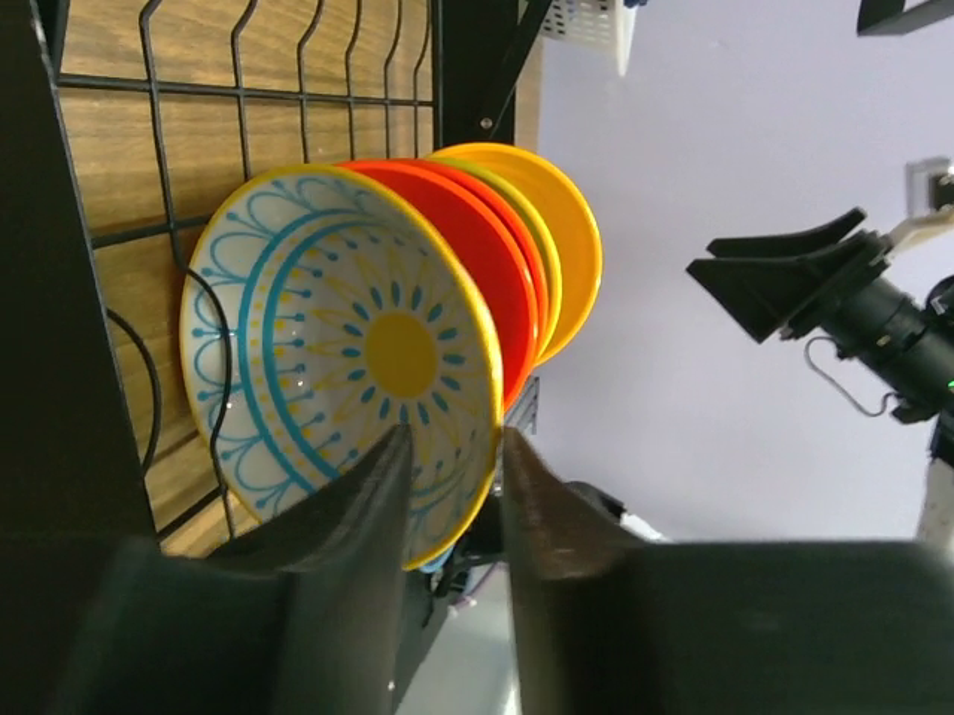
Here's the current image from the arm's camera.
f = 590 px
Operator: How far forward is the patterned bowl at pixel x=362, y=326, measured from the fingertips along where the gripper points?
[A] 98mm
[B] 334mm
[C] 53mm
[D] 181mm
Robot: C
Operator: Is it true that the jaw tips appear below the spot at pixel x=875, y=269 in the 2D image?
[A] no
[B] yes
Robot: B
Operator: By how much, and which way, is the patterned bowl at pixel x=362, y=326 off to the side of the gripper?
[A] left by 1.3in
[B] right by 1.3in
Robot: A
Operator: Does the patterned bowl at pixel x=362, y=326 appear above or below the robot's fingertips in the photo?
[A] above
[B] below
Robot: A
